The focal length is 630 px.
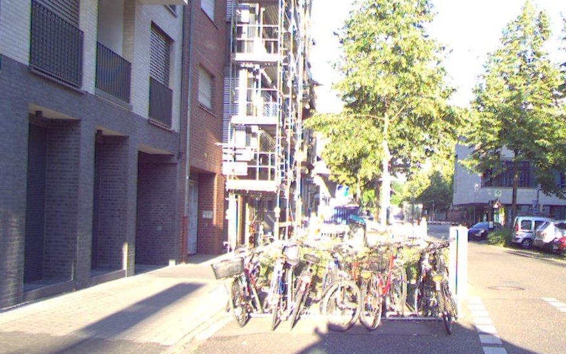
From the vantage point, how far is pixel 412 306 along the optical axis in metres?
9.95

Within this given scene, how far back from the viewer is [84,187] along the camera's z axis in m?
11.4

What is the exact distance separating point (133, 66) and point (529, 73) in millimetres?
31931

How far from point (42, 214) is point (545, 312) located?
27.8 feet

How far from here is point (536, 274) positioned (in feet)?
52.3

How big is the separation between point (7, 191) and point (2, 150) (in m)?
0.55

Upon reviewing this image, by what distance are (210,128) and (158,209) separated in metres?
4.10

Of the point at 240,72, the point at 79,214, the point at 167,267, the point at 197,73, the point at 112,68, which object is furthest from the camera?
the point at 240,72

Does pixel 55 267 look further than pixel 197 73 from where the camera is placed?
No

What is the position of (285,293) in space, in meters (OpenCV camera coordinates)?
(0.05, 1.63, 9.20)

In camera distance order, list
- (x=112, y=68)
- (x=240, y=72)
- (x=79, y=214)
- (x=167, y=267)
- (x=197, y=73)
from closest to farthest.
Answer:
(x=79, y=214) → (x=112, y=68) → (x=167, y=267) → (x=197, y=73) → (x=240, y=72)

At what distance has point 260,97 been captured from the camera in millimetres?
21581

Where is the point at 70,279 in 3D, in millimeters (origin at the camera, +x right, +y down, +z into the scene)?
(-3632, 1699, 11114)

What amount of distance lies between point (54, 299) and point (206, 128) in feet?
34.8

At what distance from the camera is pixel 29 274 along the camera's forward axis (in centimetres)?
1089

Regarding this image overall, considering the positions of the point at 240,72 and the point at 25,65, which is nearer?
the point at 25,65

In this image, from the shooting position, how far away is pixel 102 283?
12.1 m

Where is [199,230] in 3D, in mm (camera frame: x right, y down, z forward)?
(-2731, 1725, 21248)

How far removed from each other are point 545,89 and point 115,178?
30.1m

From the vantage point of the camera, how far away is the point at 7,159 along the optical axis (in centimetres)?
912

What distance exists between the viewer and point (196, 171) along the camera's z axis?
21506mm

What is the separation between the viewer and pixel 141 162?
17.1 m

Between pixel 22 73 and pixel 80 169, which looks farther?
pixel 80 169
